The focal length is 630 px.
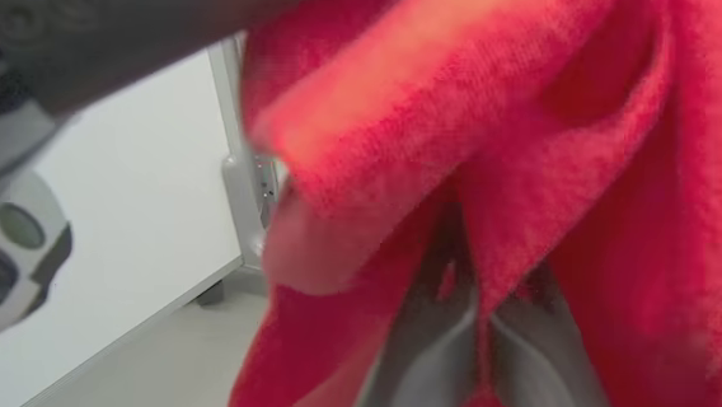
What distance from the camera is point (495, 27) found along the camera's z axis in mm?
77

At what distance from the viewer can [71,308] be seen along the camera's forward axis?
834 mm

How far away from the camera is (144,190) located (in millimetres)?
886

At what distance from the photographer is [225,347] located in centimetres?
98.5

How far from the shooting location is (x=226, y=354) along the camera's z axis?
974 millimetres

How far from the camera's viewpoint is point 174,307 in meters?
0.968

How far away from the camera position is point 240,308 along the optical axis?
106.9 centimetres

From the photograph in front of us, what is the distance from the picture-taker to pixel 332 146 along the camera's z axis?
0.258 ft

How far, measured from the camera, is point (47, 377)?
2.704 ft
